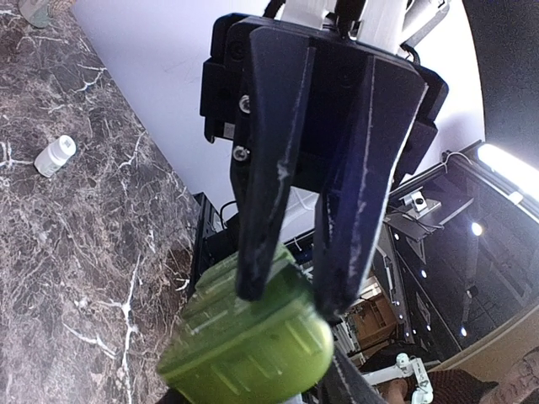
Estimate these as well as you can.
1. If the gripper's fingertips are the origin and the axes are the camera's (x right, y up, z backward), what are the white bottle's coordinates in centimetres?
[-22.3, 10.7, -16.2]
